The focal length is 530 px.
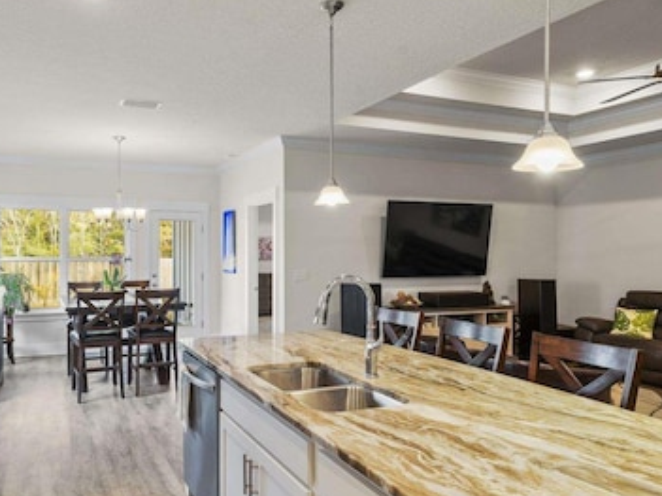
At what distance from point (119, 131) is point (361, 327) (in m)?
3.13

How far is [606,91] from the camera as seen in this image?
551 cm

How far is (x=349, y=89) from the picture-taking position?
13.0 feet

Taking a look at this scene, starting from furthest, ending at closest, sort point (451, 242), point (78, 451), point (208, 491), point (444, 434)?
point (451, 242), point (78, 451), point (208, 491), point (444, 434)

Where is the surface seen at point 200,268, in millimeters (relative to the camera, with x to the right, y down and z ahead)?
(-1883, 291, 7395)

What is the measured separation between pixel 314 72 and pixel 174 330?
305 centimetres

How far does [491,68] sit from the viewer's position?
16.0 feet

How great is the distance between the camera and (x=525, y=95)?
5.43 meters

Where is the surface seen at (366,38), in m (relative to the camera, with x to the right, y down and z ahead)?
(0.18, -1.18, 3.03)

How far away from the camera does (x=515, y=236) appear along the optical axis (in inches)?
281

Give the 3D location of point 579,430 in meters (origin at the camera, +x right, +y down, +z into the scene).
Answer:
(0.68, 0.51, 1.67)

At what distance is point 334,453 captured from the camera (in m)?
1.48

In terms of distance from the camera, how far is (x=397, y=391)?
199 cm

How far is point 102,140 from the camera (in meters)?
5.35

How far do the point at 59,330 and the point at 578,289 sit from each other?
6628 millimetres

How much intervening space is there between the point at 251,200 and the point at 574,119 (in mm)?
3535

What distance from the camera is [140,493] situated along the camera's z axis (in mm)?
2994

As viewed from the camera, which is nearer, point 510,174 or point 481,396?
point 481,396

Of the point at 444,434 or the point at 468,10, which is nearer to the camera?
the point at 444,434

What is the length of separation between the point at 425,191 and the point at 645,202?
2446mm

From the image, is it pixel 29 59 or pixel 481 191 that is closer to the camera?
pixel 29 59

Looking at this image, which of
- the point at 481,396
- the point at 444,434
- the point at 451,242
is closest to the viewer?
the point at 444,434

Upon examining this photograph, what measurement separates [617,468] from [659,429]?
16.9 inches
